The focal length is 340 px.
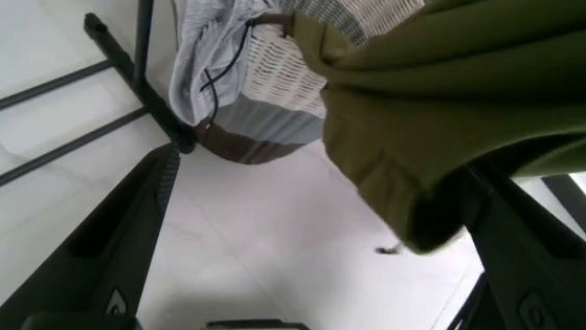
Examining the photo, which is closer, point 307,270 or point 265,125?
point 265,125

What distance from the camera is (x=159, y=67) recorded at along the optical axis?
2.723ft

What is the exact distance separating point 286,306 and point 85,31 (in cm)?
81.2

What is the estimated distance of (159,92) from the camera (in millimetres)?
814

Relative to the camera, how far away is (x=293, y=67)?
1.619 feet

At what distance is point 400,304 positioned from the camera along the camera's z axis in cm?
91.2

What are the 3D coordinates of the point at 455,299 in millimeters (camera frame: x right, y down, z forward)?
(468, 386, 989)

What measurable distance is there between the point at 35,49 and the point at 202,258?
599 mm

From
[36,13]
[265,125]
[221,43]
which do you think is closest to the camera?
[221,43]

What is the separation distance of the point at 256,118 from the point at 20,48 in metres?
0.565

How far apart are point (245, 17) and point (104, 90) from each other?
52.7cm

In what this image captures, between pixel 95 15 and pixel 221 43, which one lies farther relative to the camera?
pixel 95 15

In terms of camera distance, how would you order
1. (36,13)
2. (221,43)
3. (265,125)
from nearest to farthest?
(221,43) → (265,125) → (36,13)

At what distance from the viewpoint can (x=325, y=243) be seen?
0.892 m

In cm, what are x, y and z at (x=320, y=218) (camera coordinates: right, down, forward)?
(7.4, 14.3, 91.2)

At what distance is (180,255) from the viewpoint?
0.722 meters

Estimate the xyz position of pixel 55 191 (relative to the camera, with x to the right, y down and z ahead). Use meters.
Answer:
(-0.475, 0.053, 0.659)

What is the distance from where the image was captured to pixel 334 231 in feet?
3.010

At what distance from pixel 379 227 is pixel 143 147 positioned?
663mm

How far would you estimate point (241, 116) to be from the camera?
63.1 centimetres

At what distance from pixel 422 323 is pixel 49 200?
0.936 meters

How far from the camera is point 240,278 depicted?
2.497 feet

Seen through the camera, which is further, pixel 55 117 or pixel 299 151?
pixel 299 151
